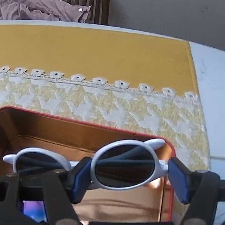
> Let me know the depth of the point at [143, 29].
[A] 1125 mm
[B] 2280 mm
A
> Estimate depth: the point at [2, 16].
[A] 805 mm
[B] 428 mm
A
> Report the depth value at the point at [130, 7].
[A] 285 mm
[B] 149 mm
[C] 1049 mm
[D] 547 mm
C
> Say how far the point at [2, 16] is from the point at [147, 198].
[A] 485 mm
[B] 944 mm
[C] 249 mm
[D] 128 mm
B
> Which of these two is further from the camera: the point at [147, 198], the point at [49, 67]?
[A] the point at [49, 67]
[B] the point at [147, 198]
A
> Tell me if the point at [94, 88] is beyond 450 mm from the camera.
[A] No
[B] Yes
A
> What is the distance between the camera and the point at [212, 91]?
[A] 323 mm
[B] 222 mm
A
